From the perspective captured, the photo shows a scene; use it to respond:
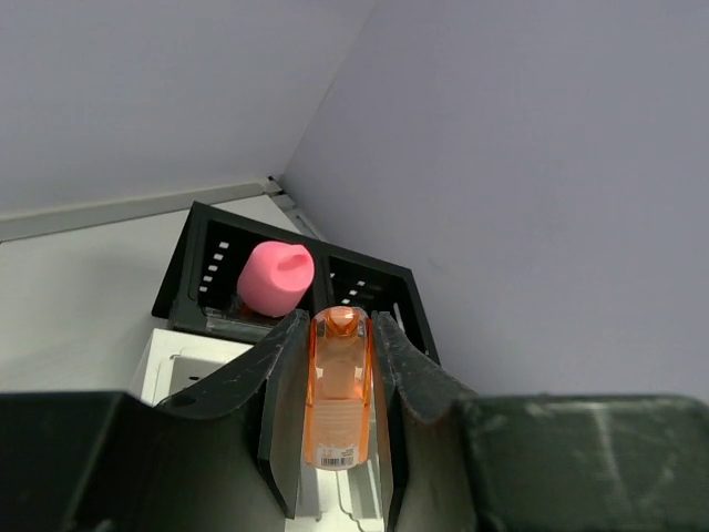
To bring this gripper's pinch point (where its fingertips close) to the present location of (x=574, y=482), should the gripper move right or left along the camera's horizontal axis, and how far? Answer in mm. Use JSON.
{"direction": "right", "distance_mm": 21}

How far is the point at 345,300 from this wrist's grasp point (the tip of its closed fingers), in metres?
0.214

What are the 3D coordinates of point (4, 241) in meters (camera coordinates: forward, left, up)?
(0.342, 0.282, 0.025)

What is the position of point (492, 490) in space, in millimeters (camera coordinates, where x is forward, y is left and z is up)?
(30, -9, -15)

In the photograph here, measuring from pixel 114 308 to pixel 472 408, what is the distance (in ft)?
1.241

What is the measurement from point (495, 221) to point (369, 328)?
1.192 feet

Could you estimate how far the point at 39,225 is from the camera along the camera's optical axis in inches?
14.59

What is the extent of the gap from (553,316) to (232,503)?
45.6cm

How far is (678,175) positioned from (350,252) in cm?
28.8

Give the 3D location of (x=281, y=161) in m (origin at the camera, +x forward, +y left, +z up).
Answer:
(0.610, 0.107, 0.156)

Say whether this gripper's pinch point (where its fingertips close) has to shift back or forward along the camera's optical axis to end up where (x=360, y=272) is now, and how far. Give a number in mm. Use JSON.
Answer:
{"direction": "forward", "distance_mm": 194}

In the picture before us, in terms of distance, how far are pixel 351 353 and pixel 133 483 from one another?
10.8cm

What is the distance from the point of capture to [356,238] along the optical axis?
589 mm

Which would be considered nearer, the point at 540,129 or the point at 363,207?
the point at 540,129

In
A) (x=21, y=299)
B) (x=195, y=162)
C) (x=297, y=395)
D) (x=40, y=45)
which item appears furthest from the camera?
(x=195, y=162)

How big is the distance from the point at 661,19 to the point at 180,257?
0.421 metres

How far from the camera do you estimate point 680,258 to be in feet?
1.246

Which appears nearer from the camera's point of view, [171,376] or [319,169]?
[171,376]

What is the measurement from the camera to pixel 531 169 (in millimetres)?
433

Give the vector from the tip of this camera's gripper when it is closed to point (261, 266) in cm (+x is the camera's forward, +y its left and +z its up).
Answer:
(10.7, 5.1, 2.0)

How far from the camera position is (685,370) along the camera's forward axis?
1.317 ft

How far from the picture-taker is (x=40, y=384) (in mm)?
287

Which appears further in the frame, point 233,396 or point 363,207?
point 363,207

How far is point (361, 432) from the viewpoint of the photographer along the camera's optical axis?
15.3cm

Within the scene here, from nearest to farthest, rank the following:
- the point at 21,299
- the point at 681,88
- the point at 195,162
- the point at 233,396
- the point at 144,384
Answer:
the point at 233,396 → the point at 144,384 → the point at 21,299 → the point at 681,88 → the point at 195,162

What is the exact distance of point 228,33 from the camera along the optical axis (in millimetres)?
386

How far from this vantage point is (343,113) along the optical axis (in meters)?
0.547
